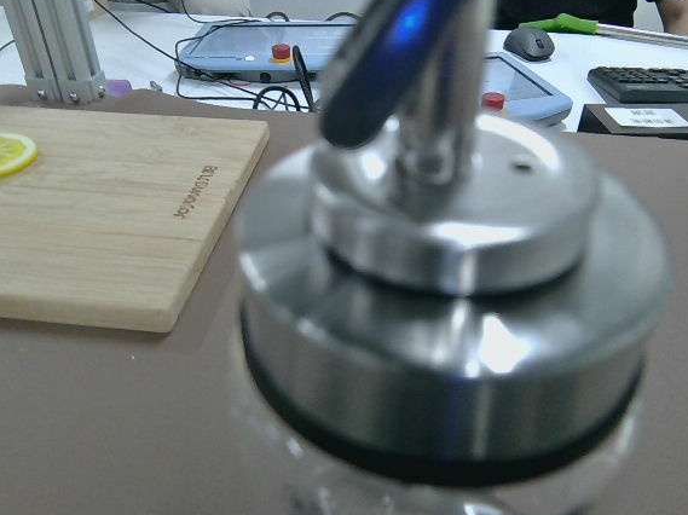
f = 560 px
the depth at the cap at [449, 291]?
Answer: 12.9 cm
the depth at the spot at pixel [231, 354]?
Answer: 29.4 cm
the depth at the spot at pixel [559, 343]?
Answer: 13.6 cm
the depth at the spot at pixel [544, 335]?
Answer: 13.4 cm
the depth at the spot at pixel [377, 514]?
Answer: 18.6 cm
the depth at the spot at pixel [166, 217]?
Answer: 36.6 cm
